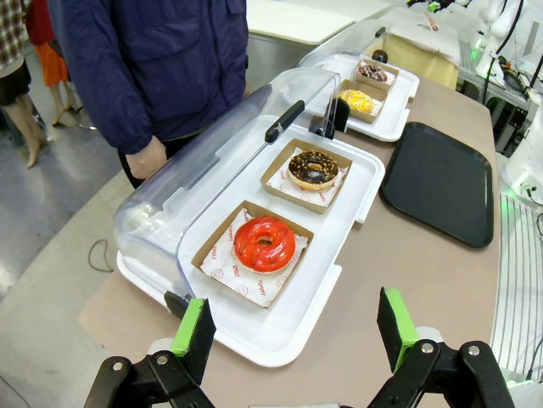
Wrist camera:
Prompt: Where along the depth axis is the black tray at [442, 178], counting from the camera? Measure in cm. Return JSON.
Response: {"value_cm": 61.9}

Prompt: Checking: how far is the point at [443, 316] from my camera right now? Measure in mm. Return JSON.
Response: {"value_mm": 426}

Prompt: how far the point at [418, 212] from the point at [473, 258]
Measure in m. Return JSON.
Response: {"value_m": 0.141}

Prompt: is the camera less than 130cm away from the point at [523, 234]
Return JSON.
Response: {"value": true}

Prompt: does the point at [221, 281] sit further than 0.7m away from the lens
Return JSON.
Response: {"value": false}

